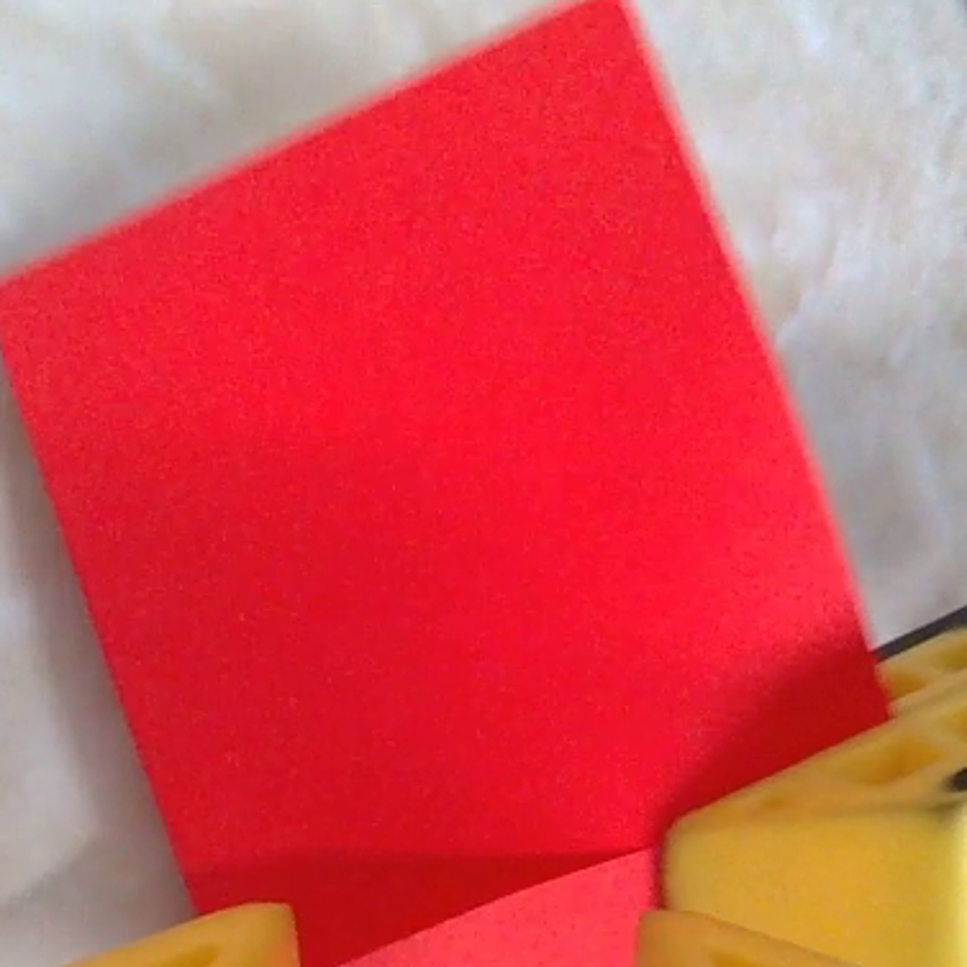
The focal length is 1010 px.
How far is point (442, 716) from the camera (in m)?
0.129
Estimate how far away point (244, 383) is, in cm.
13.2
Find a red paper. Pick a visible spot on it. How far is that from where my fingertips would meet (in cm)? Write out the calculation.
Where the fingertips would meet: at (466, 959), depth ≈ 9.4 cm
Red paper: at (419, 452), depth ≈ 13.0 cm
Forward = object depth - fingertip depth = 13.0 - 9.4 = 3.6 cm
Right of the fingertips ≈ -0.6 cm
Down from the fingertips ≈ -5.2 cm
Distance = √(forward² + right² + down²) = √(3.6² + (-0.6)² + (-5.2)²) = 6.4 cm
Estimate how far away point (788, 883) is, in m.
0.116
